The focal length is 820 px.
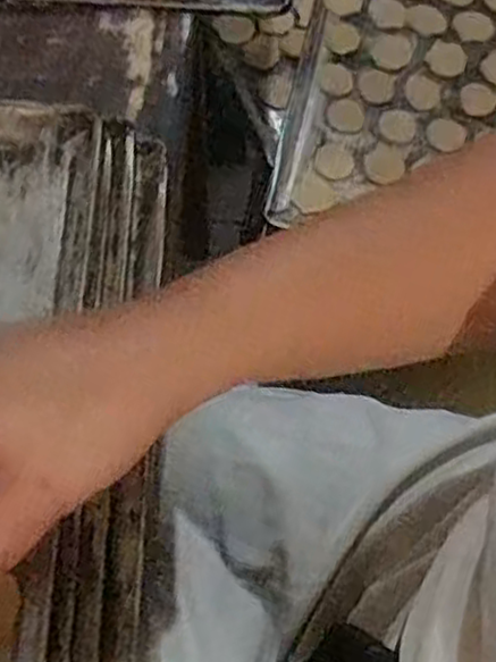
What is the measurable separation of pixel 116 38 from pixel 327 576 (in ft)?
1.026

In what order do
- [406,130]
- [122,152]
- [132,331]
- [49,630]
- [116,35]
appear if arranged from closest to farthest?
[132,331] < [49,630] < [122,152] < [116,35] < [406,130]

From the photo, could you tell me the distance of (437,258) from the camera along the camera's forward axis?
0.305 m

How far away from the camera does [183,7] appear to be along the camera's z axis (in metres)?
0.442

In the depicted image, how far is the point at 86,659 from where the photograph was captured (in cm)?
29.2

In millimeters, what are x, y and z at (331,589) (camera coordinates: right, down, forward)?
(45, 140, 444)

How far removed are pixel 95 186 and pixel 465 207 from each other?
0.165 m

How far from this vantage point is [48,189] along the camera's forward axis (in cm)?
37.2

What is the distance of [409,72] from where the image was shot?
661 millimetres

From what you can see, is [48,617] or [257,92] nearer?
[48,617]

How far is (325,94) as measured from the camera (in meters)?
0.640

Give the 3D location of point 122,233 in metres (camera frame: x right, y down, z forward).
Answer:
(-0.057, -0.044, 0.369)

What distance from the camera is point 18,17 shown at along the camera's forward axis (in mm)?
441

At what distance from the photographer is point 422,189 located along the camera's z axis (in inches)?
12.47

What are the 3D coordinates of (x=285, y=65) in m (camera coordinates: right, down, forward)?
(0.030, -0.217, 0.667)

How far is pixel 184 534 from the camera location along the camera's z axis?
0.484 meters

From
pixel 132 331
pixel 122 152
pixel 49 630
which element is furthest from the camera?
pixel 122 152

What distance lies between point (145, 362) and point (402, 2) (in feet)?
1.791

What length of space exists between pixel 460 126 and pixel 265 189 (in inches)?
6.59

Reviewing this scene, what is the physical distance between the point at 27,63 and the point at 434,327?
0.879ft

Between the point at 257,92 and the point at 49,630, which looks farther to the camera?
the point at 257,92

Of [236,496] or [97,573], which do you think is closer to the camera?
[97,573]

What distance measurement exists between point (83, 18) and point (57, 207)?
135mm
